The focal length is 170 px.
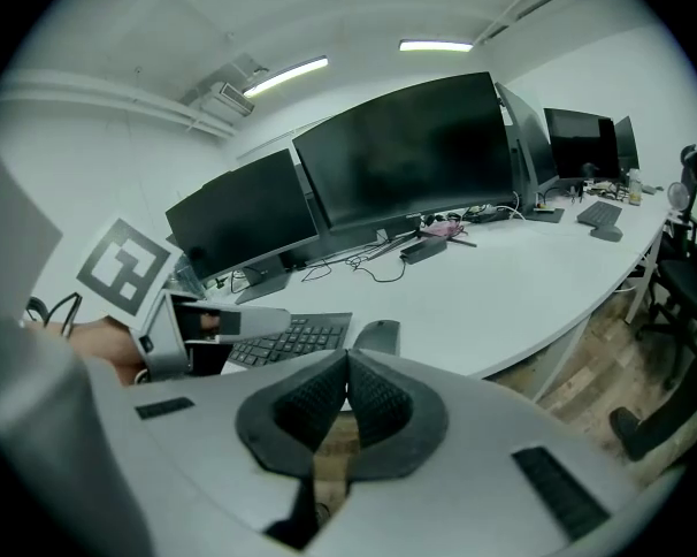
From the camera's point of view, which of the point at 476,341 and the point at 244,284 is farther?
the point at 244,284

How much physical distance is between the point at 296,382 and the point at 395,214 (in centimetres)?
53.6

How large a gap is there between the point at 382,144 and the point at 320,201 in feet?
0.909

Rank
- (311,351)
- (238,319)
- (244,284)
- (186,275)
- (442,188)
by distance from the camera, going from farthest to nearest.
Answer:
(244,284), (186,275), (442,188), (311,351), (238,319)

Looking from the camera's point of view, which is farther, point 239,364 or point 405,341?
point 239,364

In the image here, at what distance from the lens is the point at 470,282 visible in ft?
0.986

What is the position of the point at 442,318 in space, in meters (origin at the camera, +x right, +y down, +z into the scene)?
(0.148, 0.064, 0.255)

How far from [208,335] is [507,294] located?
40.1 cm

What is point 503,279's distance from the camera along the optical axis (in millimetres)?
269

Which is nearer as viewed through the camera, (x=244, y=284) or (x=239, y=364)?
(x=239, y=364)

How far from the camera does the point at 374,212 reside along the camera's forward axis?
53.1 centimetres

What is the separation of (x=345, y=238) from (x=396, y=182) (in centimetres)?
30.0

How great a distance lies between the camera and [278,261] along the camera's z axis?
654 millimetres

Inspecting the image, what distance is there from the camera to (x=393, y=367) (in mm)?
83

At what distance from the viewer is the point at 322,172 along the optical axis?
19.64 inches

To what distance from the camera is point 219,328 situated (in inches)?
4.58

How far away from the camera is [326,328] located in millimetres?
286

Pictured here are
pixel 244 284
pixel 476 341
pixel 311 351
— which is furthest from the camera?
pixel 244 284

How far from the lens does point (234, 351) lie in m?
0.305

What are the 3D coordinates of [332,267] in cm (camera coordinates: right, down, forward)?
(-5.5, -3.9, 60.8)

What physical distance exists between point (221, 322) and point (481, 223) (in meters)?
0.764

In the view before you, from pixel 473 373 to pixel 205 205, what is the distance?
0.797 m

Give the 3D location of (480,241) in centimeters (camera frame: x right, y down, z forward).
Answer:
(38.3, -10.4, 42.6)
